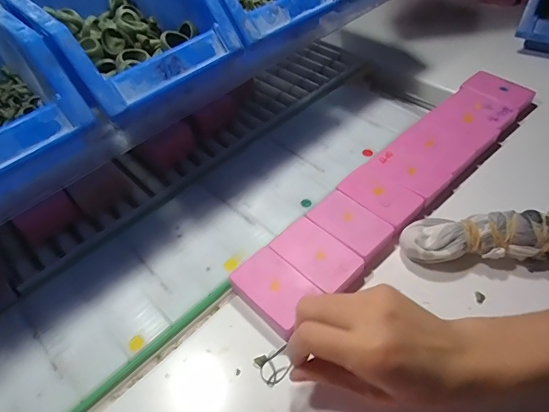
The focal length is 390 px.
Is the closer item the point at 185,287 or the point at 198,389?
the point at 198,389

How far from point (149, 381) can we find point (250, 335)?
8.0 cm

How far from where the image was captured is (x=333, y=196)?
36.2 centimetres

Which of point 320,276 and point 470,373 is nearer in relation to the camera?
point 470,373

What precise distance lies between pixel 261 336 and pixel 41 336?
0.569 ft

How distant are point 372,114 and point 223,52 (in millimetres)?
214

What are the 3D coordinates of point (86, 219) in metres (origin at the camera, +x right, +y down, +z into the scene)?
(-0.188, 0.013, 0.386)

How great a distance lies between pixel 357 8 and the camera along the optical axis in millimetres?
421

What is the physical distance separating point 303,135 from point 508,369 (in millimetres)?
296

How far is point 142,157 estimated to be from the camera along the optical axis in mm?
447

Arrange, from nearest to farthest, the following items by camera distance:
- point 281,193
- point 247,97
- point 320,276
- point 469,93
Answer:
point 320,276
point 281,193
point 469,93
point 247,97

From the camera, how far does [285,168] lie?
407mm

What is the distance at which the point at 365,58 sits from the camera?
54.5 cm

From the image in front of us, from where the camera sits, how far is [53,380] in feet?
0.924

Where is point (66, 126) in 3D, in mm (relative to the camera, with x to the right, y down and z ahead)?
(-138, -53, 257)

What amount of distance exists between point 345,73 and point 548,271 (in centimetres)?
33.8

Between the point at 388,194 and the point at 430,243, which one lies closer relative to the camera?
the point at 430,243

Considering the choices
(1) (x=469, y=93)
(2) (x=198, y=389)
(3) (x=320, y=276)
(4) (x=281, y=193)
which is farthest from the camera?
(1) (x=469, y=93)

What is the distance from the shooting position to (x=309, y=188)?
38.8 cm

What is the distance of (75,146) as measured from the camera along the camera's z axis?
28.9 centimetres

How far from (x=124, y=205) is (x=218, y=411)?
0.741ft

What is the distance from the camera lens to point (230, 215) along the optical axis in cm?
36.8

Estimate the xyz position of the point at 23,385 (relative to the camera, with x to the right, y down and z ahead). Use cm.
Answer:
(-18.2, 13.1, 28.1)
